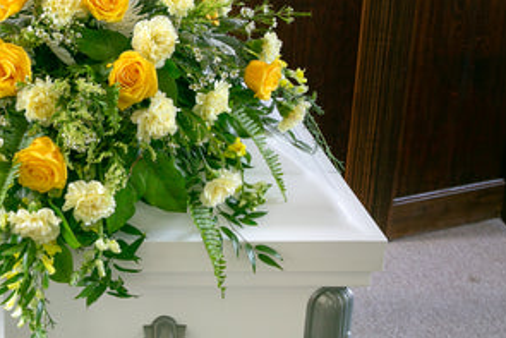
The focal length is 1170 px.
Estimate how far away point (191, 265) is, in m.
1.675
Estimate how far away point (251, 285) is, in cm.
171.6
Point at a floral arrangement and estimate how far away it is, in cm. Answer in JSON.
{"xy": [60, 103], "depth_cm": 164.8}
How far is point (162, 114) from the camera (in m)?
1.612
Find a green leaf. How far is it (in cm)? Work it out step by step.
Location: (160, 184)
Opposite edges: (139, 160), (186, 208)
Apparent size = sqrt((186 - 139)**2 + (208 - 160)**2) = 67 px
True size ~ 9.6 cm
Distance from the camera = focal length * true size / apparent size = 1170 * 9.6 / 67 = 167.6 cm
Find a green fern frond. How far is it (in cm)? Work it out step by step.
Location: (210, 239)
Opposite edges: (198, 203), (223, 294)
Apparent size = sqrt((223 - 198)**2 + (294 - 203)**2) = 94 px
True size ~ 13.2 cm
Distance from the camera = focal length * true size / apparent size = 1170 * 13.2 / 94 = 164.3 cm
